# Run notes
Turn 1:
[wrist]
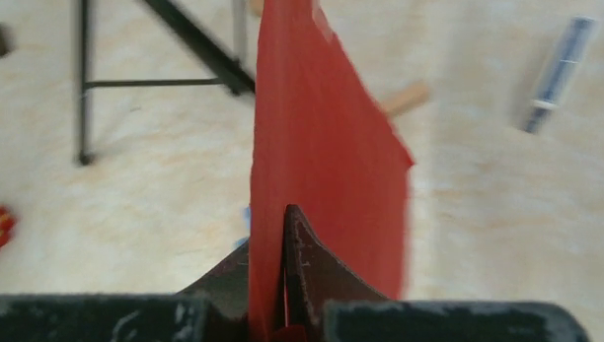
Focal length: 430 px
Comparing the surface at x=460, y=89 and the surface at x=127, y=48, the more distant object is the surface at x=127, y=48.
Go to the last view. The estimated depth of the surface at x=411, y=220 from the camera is 0.417 m.
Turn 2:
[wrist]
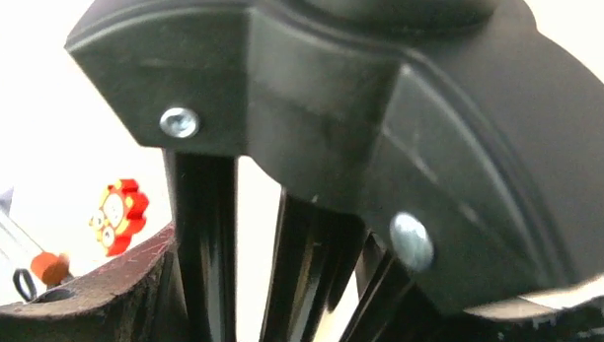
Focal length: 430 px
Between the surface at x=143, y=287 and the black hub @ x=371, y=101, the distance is 0.056 m.
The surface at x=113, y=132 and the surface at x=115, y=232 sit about 0.107 m from each other.
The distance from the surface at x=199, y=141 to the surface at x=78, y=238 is 0.476 m.
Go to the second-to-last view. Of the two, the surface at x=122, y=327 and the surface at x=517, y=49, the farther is the surface at x=517, y=49.
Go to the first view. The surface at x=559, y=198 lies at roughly 0.386 m from the camera.
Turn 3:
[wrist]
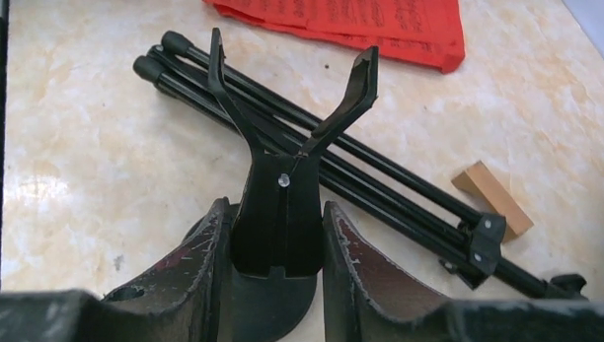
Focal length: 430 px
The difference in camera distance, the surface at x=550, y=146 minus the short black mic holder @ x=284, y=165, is 0.335 m.
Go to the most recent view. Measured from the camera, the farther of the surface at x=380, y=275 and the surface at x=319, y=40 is the surface at x=319, y=40.
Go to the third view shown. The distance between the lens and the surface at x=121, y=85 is 0.389 m.
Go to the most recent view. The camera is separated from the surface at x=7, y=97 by 0.360 m.
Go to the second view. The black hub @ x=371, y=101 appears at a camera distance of 0.053 m.
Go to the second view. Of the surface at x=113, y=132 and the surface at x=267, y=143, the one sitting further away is the surface at x=113, y=132.
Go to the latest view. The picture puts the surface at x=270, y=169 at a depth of 0.139 m.
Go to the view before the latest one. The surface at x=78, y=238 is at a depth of 0.471 m.
